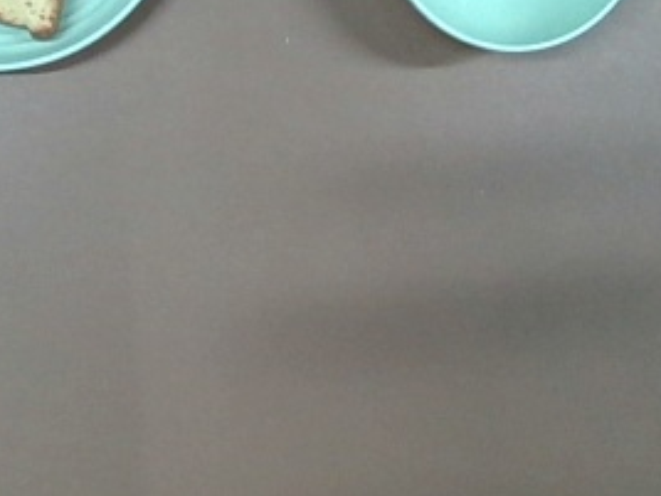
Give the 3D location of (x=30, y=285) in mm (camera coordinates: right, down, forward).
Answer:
(-161, 20, 502)

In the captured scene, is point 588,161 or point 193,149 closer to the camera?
point 193,149

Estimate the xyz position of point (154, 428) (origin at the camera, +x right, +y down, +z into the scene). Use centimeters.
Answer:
(-9.7, 9.9, 52.3)

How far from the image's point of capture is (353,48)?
1.691 feet

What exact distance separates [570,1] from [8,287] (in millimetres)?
331

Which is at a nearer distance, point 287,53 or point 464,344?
point 287,53

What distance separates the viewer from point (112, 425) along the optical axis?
1.701ft

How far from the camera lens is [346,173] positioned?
0.523 meters

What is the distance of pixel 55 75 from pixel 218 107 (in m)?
0.087

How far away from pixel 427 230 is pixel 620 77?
137 millimetres

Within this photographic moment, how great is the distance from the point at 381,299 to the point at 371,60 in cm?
13.1

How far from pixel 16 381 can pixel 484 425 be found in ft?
0.862

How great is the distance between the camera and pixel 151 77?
499 mm

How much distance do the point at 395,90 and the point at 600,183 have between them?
0.129 metres

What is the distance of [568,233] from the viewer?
54.9 cm

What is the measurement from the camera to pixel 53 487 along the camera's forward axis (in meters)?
0.517

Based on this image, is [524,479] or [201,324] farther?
[524,479]

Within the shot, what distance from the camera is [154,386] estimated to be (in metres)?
0.520

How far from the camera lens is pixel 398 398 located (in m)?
0.545

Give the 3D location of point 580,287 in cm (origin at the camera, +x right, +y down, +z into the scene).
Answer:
(14.1, 2.2, 55.5)

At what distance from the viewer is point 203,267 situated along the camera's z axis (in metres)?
0.517
